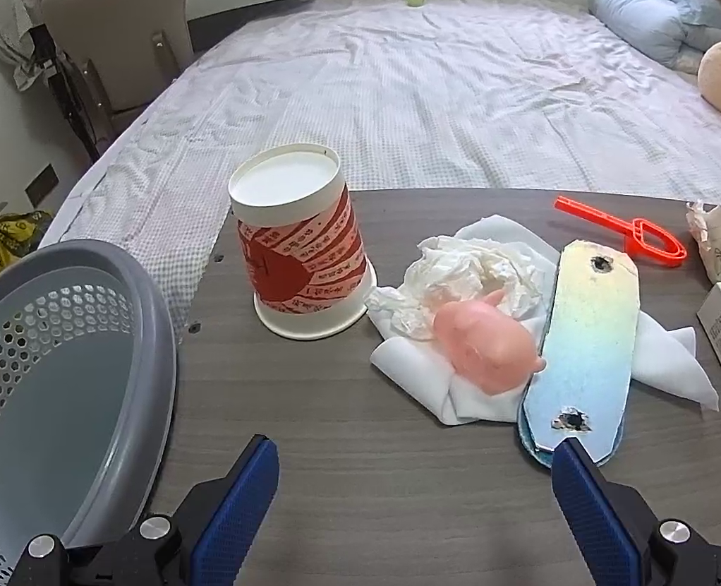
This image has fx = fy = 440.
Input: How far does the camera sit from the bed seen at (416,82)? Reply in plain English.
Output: In camera coordinates, the bed seen at (416,82) has a depth of 0.672m.
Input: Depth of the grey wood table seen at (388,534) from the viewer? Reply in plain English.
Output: The picture puts the grey wood table seen at (388,534) at a depth of 0.158m.
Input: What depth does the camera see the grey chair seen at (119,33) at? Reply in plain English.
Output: The grey chair seen at (119,33) appears at a camera distance of 0.916m.
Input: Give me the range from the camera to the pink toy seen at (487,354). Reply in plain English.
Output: The estimated depth of the pink toy seen at (487,354) from the camera is 0.176m.
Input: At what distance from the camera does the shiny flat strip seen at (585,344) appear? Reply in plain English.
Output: The camera is separated from the shiny flat strip seen at (585,344) by 0.190m.
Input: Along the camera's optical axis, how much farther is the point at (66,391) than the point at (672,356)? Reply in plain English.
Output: The point at (66,391) is more remote from the camera than the point at (672,356) by 0.166m.
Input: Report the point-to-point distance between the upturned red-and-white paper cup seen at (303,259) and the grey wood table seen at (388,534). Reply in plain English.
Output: As the crow flies, the upturned red-and-white paper cup seen at (303,259) to the grey wood table seen at (388,534) is 0.126m.
